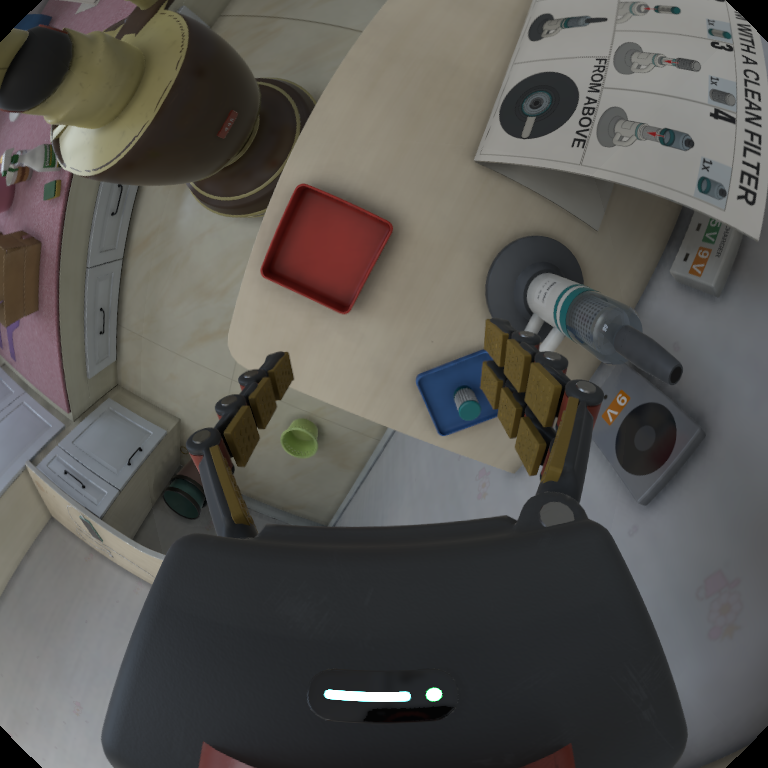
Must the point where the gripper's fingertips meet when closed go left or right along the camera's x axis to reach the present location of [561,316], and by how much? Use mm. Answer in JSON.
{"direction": "right", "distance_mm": 167}

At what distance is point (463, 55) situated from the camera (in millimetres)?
213

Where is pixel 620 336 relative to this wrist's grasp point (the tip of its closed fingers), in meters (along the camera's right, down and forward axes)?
(0.181, -0.027, 0.020)

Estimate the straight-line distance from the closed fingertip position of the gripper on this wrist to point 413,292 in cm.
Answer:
22.6

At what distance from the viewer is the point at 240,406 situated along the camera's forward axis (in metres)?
0.123

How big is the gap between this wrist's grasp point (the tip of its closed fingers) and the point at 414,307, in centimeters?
22.8

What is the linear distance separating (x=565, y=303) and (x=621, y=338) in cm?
7.4

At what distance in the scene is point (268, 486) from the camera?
5.399ft

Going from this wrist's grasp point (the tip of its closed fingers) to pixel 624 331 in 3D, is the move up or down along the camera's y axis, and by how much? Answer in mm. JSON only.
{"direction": "up", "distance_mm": 30}

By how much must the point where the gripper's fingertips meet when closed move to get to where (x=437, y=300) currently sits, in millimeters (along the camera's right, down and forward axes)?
(65, -94, 203)

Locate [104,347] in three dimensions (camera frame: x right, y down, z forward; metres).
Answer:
(-1.409, -0.184, 1.104)

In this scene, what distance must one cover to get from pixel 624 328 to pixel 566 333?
72 mm

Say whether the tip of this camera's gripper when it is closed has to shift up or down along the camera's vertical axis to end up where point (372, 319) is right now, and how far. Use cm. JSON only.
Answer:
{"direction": "up", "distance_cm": 7.1}

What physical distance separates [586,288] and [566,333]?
4.9 centimetres

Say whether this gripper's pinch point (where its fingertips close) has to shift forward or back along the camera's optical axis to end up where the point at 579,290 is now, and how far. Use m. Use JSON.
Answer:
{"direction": "forward", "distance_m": 0.071}

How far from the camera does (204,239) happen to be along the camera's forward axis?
3.327 ft

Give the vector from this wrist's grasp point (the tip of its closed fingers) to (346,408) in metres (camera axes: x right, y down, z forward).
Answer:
(-0.056, 0.046, 0.280)

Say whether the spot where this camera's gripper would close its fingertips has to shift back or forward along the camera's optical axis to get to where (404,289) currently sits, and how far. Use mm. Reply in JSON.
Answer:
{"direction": "forward", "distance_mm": 197}

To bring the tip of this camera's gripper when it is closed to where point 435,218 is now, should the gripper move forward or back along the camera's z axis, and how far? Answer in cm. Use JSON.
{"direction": "forward", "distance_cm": 15.5}

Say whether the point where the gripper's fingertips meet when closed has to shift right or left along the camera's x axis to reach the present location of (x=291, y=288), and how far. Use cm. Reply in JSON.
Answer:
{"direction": "left", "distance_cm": 10.9}
